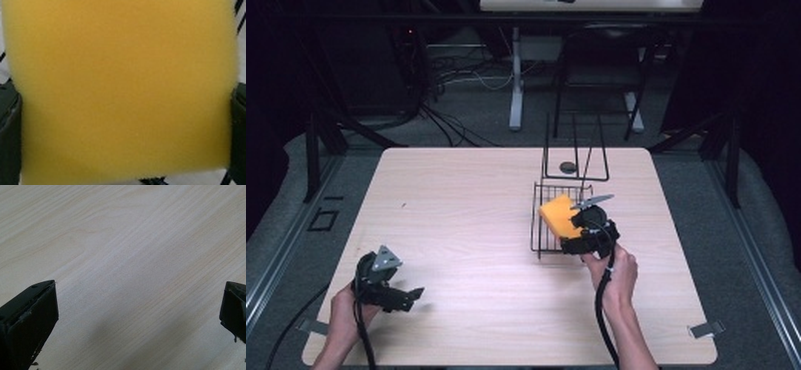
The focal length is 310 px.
> how far is the spot at pixel (187,162) from the yellow sponge seen at (117,44) in real life
(Unit: meters)
0.041
> Give me the depth of the spot at pixel (137,134). (Unit: meters)
0.092
> What's the depth of the yellow sponge seen at (117,44) in this frame? (Unit: meters)
0.088
> Say the depth of the spot at pixel (30,37). (Unit: meters)
0.086
> how far away is the spot at pixel (172,60) from the camera in this shot
(Unit: meters)
0.090
> Judging from the image, how far is the spot at pixel (172,60) from the spot at pixel (137,134)? (Unit: meters)
0.024
> how far away is the spot at pixel (187,162) from the camera in this shot
(Unit: meters)
0.095
> From the viewpoint of this shot, is the spot at pixel (98,20) under 0.2 m away? Answer yes or no.
Yes.
